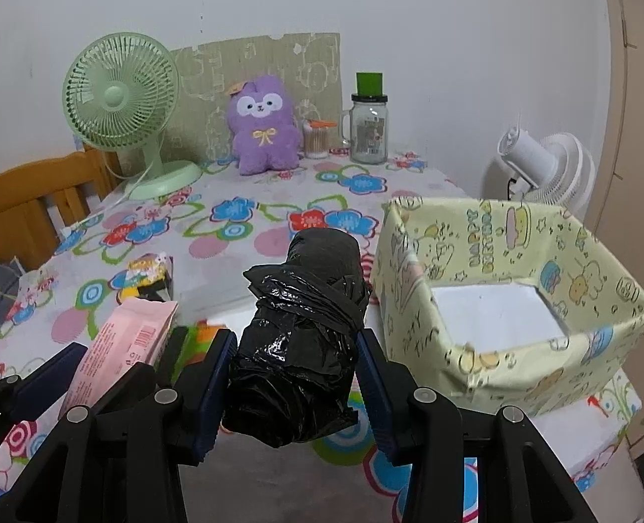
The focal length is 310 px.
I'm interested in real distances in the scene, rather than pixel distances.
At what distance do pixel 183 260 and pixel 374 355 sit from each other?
1.025ft

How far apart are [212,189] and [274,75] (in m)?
0.313

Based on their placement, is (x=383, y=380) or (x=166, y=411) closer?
(x=166, y=411)

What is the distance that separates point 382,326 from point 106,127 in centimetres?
51.9

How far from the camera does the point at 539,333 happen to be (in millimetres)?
230

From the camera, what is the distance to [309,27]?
539 mm

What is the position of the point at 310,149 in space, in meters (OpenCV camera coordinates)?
(-0.023, -0.242, 0.635)

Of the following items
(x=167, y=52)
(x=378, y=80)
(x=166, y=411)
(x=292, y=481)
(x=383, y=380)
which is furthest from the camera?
(x=378, y=80)

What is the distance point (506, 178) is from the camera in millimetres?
831

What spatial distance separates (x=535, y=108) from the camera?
2.285ft

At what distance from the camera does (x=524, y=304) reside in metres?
0.260

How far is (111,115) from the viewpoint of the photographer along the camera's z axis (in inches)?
14.88

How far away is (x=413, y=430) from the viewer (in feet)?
0.228

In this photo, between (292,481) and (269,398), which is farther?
(292,481)

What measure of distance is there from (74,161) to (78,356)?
2.380 ft

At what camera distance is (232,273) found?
1.072ft

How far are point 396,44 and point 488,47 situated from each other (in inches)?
11.10

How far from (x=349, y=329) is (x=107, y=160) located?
2.477 feet

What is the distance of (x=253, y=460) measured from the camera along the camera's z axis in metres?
0.167

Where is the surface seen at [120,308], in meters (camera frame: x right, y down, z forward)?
(-0.115, 0.028, 0.147)

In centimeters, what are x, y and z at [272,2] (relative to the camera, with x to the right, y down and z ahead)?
(-9.2, -56.9, 48.8)

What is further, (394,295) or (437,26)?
(437,26)

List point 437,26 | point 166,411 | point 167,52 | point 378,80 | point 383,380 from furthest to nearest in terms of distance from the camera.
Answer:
point 437,26
point 378,80
point 167,52
point 383,380
point 166,411
